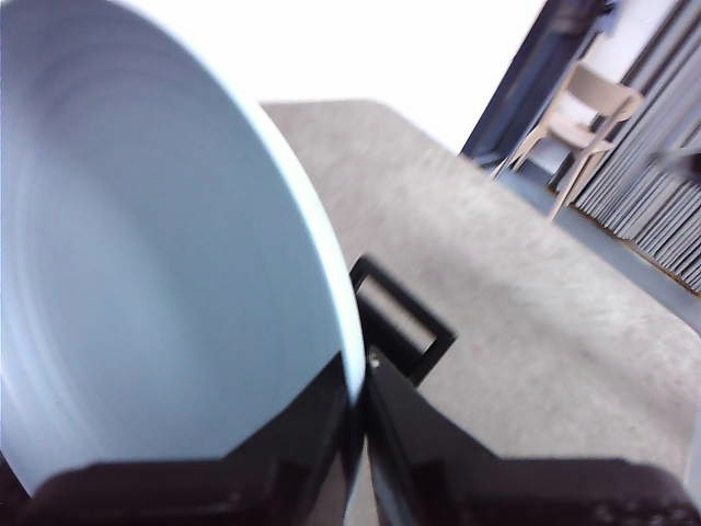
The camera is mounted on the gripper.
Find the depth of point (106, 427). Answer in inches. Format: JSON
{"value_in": 7.6}

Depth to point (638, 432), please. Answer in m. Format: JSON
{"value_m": 0.572}

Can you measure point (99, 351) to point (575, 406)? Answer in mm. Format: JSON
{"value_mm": 521}

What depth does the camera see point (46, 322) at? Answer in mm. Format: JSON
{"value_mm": 197}

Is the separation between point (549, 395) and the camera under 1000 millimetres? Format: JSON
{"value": true}

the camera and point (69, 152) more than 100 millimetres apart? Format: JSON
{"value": true}

